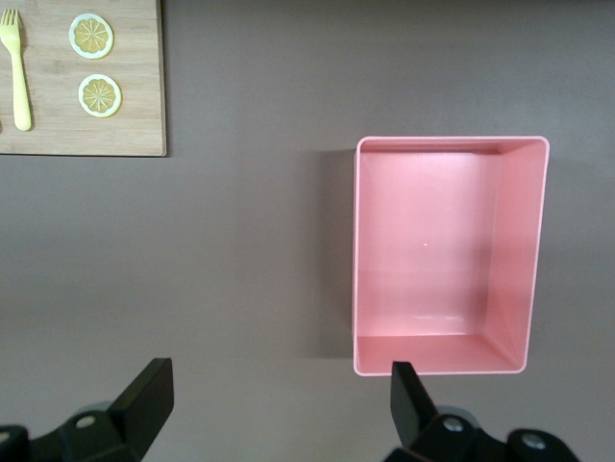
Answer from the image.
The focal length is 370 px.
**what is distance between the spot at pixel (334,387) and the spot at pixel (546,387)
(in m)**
Best guess: 0.360 metres.

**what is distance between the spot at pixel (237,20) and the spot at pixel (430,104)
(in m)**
Best guess: 0.303 metres.

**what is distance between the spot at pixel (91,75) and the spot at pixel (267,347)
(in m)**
Best guess: 0.485 metres.

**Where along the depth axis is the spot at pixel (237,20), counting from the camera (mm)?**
The spot at pixel (237,20) sits about 523 millimetres away.

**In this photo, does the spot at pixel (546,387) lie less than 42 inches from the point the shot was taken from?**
Yes

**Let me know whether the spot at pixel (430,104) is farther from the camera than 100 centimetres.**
No

